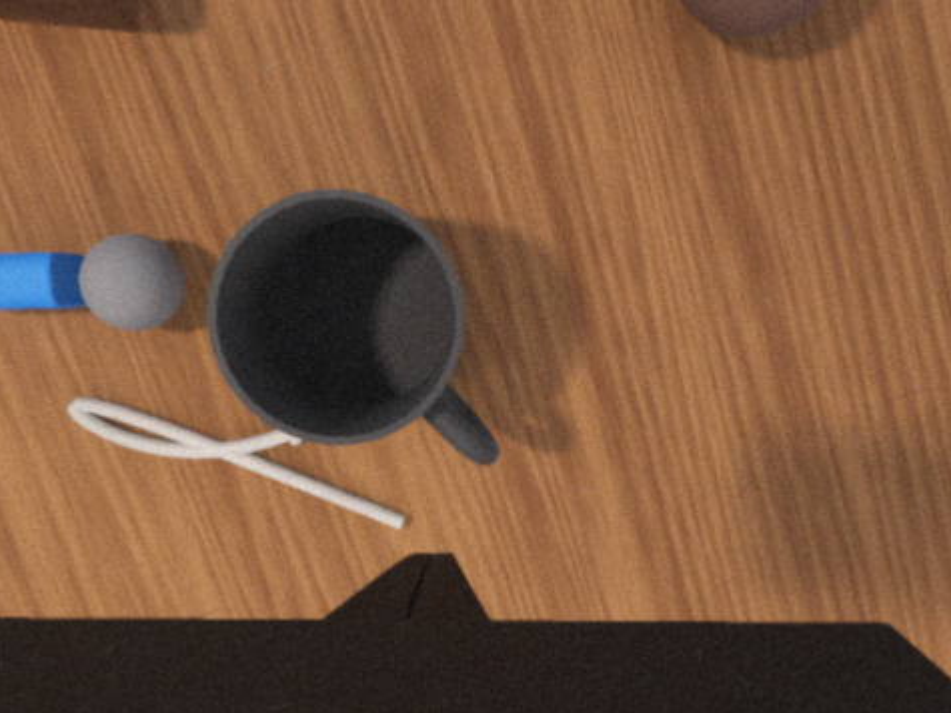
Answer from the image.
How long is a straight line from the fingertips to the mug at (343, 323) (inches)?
7.6 inches in a straight line.
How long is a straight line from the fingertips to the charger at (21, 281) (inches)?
9.3 inches in a straight line.
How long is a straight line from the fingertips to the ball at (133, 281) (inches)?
8.0 inches in a straight line.
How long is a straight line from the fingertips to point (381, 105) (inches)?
9.2 inches in a straight line.
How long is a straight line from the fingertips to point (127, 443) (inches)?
9.1 inches in a straight line.
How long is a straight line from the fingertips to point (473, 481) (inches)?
7.5 inches in a straight line.
